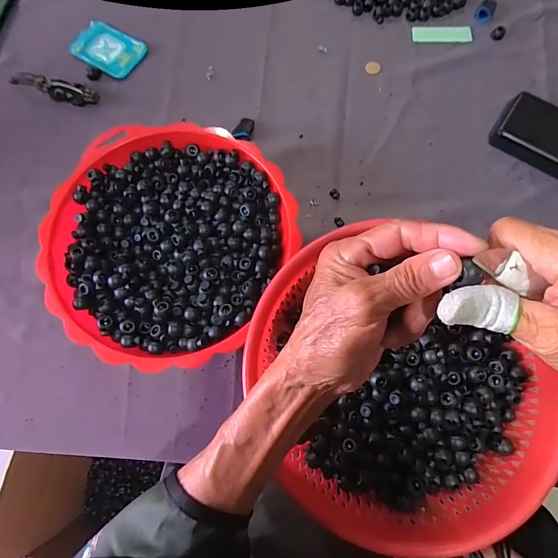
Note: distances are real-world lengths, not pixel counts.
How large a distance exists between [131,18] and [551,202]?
0.602 meters

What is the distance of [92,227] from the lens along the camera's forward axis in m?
0.366

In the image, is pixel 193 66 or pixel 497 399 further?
pixel 193 66

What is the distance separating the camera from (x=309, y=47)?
0.489 meters

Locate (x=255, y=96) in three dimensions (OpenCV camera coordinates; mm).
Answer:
(-31, -243, 475)

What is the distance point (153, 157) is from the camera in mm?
388

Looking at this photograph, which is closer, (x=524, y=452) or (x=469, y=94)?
(x=524, y=452)

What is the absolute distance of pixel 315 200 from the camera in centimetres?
42.9

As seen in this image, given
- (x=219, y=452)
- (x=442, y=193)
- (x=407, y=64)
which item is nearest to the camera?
(x=219, y=452)

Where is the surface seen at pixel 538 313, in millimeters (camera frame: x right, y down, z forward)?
(119, 16, 164)

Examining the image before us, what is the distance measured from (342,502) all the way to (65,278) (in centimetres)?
32.3

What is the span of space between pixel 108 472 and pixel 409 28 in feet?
3.220

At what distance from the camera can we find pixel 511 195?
1.413 feet

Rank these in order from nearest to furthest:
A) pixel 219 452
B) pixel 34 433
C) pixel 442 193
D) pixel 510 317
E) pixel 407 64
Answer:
pixel 510 317 < pixel 219 452 < pixel 34 433 < pixel 442 193 < pixel 407 64

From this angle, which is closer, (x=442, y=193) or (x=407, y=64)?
(x=442, y=193)

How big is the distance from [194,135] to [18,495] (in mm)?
639

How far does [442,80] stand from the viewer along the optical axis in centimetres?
47.4

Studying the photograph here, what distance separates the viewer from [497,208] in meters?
0.428

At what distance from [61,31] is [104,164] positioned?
28.5cm

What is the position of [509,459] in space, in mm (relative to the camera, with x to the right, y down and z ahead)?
(193, 151, 300)

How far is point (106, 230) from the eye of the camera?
372mm

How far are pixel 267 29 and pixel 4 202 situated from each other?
0.410m

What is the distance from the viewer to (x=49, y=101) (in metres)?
0.466
